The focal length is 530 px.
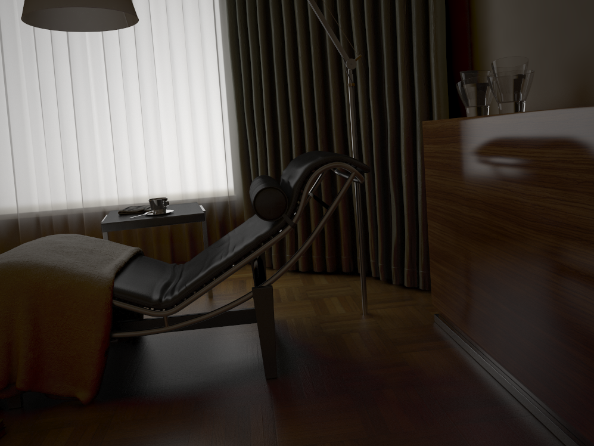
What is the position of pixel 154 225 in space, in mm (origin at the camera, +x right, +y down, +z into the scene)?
(-707, 9, 2621)

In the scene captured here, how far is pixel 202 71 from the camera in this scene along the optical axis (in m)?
3.56

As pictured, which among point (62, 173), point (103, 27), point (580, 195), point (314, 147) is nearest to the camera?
point (580, 195)

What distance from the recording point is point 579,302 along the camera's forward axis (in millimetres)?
1305

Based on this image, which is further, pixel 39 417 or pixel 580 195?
pixel 39 417

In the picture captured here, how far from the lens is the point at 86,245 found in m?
2.22

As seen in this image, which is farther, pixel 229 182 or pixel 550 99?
pixel 229 182

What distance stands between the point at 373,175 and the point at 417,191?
31 cm

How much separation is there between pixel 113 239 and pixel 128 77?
1122 mm

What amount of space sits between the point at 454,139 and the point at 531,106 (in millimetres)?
510

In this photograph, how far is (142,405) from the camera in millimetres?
1858

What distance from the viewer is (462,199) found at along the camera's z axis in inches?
76.0

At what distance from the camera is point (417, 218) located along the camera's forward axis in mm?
2833

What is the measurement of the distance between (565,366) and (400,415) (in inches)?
20.2

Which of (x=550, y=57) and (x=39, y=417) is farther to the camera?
(x=550, y=57)

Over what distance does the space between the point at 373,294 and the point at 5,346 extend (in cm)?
173

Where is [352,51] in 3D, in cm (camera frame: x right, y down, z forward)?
(32, -99, 297)

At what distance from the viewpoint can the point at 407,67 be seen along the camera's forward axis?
2.70m

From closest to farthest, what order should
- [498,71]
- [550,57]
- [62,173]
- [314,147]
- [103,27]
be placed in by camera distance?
[498,71] < [550,57] < [103,27] < [314,147] < [62,173]

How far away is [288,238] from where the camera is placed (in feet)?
11.1

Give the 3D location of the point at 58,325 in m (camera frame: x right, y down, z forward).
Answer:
(-0.83, 0.35, 1.87)

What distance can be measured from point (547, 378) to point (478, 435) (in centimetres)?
25

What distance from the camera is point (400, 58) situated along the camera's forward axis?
106 inches
